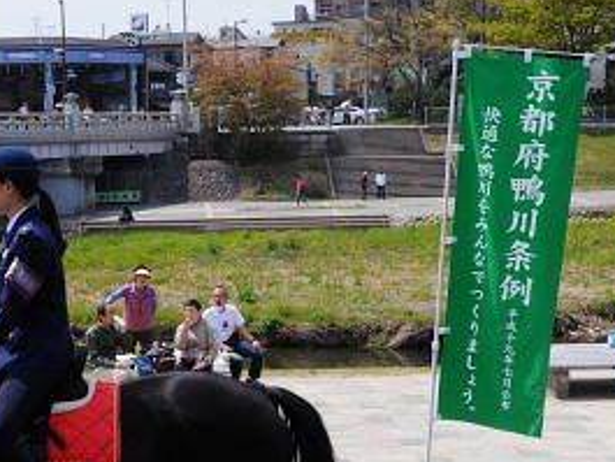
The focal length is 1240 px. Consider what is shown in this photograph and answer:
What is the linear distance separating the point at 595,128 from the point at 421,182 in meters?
10.6

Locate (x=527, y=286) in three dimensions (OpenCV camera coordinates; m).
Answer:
(1.33, 0.35, 7.79)

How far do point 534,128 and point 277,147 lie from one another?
56.6 meters

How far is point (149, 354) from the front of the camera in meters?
16.2

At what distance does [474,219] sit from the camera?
7.79m

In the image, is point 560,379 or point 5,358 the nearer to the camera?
point 5,358

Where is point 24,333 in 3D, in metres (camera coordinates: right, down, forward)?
(-1.37, 0.49, 5.90)

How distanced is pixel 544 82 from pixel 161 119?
60459 millimetres

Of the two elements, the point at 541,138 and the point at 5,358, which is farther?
the point at 541,138

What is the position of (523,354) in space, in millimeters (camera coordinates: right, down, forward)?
(1321, 764, 7834)

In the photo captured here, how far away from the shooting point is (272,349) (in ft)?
85.9

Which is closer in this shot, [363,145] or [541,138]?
[541,138]

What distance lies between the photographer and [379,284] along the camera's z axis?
31.1 m

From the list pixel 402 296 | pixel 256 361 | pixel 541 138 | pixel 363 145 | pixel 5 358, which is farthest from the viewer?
pixel 363 145

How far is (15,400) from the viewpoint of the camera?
18.9 feet

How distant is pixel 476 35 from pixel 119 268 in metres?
40.0

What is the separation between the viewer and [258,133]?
210 ft

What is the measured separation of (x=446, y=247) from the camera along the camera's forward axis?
7883mm

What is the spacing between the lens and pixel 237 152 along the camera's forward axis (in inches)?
2525

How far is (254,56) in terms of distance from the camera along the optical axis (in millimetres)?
72030

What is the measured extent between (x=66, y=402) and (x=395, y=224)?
38.3 m

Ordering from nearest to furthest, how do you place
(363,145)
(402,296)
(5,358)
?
(5,358) → (402,296) → (363,145)

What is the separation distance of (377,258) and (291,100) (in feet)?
100
